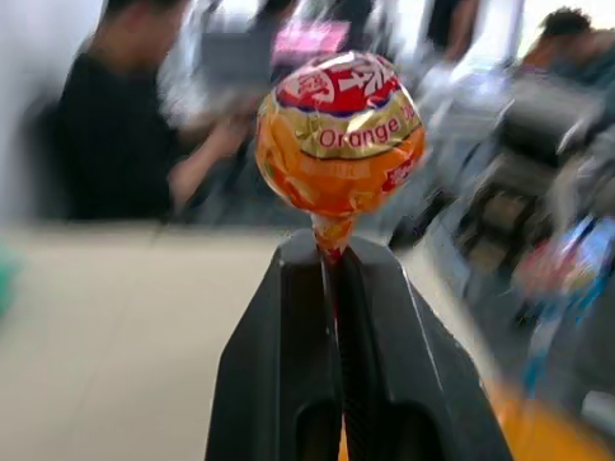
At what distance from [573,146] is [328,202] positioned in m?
0.28

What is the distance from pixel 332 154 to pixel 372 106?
11 millimetres

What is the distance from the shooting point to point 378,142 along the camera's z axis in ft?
0.25

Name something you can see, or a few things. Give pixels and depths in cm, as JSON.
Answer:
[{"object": "orange-wrapped lollipop", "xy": [339, 137], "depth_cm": 7.6}]

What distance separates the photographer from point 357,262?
8.3 centimetres

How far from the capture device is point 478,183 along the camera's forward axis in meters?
0.34

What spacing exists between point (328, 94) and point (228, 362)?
4.4cm

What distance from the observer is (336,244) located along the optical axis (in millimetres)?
86

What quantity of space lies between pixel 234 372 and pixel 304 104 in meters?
0.04

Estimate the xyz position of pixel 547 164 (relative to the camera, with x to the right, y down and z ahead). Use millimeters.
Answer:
(150, -42, 317)

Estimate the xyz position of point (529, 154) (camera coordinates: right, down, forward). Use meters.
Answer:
(0.140, -0.049, 0.320)

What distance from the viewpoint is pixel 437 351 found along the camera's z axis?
0.07 meters

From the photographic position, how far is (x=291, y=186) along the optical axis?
0.08 metres

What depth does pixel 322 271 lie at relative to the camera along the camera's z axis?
82mm

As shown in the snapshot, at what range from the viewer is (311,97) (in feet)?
0.26
